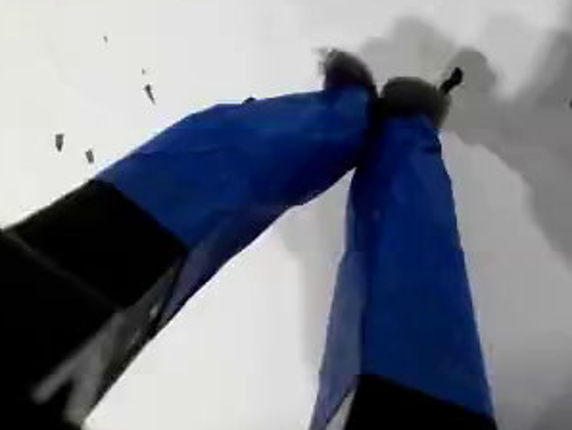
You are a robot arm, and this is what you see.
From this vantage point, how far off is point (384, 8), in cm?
18.6 cm
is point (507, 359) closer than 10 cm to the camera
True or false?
false
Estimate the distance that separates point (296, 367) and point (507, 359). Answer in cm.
5.3 cm
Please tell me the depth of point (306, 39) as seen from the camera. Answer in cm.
19.7 cm
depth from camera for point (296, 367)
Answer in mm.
223 mm
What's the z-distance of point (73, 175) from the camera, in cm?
24.1 cm
